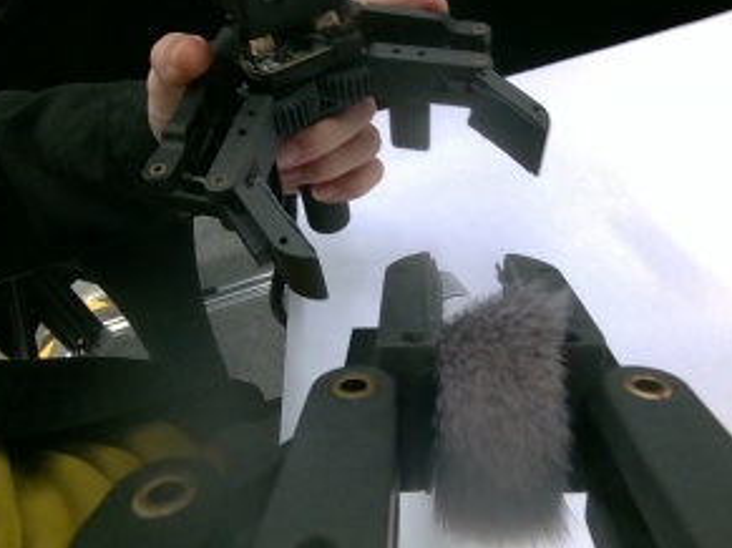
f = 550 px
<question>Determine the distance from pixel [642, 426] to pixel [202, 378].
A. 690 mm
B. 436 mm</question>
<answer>B</answer>
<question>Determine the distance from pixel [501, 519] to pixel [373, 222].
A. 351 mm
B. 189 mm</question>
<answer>A</answer>
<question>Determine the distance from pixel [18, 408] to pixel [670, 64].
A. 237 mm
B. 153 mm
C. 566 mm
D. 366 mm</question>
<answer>C</answer>
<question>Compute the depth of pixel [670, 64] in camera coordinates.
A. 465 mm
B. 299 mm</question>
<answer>A</answer>
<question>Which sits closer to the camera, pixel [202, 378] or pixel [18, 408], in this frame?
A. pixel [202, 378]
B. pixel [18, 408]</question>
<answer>B</answer>
